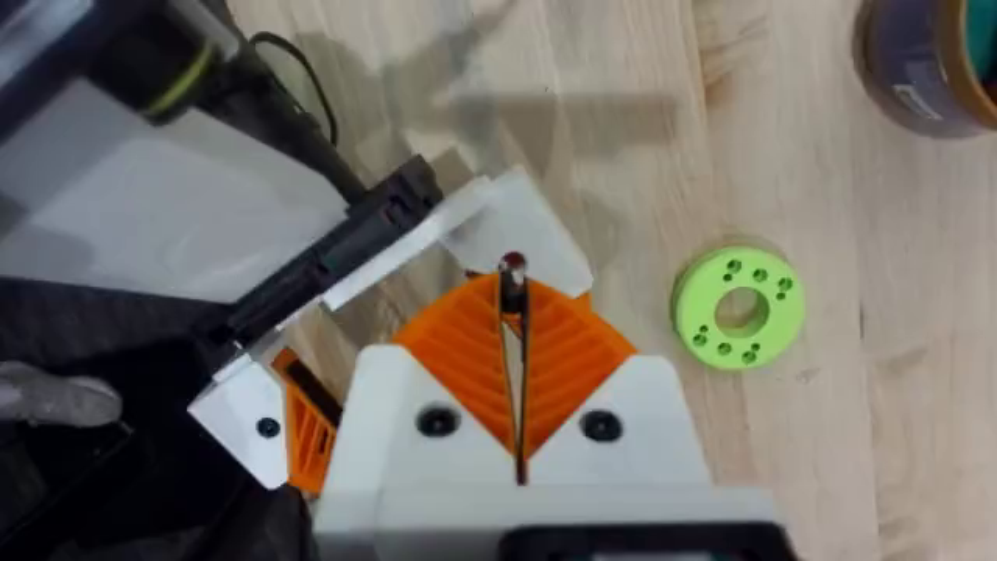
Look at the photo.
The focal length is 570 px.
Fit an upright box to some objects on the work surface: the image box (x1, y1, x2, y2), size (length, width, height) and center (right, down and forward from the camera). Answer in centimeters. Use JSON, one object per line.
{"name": "green plastic disc", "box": [673, 246, 805, 369], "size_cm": [9.0, 8.5, 2.1], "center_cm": [16.7, 1.7, 40.3]}

